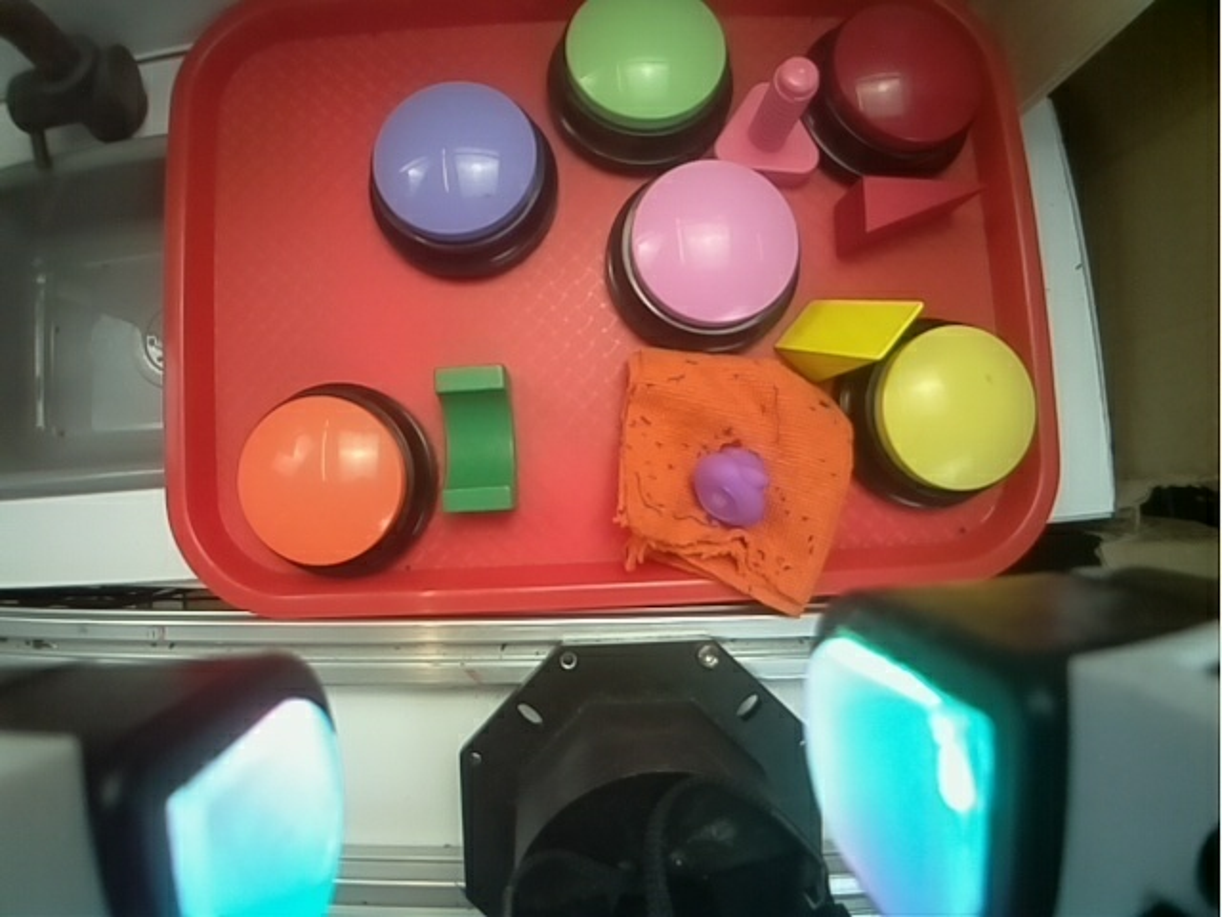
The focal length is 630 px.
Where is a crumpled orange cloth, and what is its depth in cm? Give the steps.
Pixel: (783, 430)
Opposite edges: (616, 473), (848, 492)
Apparent size = sqrt((848 - 616)^2 + (492 - 473)^2) = 233 px
Real size: about 10.0 cm
Depth = focal length * real size / apparent size = 630 * 10.0 / 233 = 27.0 cm
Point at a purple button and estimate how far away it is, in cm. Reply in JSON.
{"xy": [461, 161], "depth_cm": 26.1}
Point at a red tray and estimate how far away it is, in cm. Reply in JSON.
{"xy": [270, 287], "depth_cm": 29.1}
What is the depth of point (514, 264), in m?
0.292
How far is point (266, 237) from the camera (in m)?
0.292
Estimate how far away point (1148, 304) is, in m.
0.286
